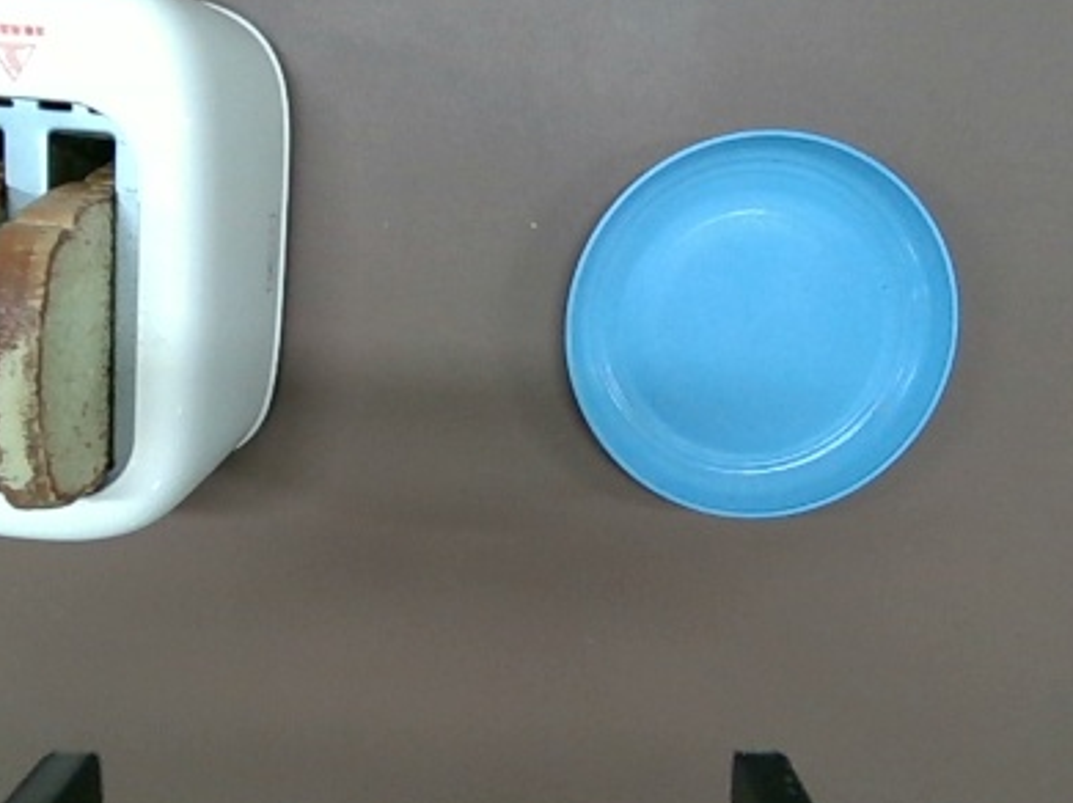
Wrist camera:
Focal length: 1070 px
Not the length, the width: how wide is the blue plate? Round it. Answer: 20 cm, roughly.
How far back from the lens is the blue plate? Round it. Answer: Estimated at 56 cm.
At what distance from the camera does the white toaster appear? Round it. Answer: It's 41 cm away.
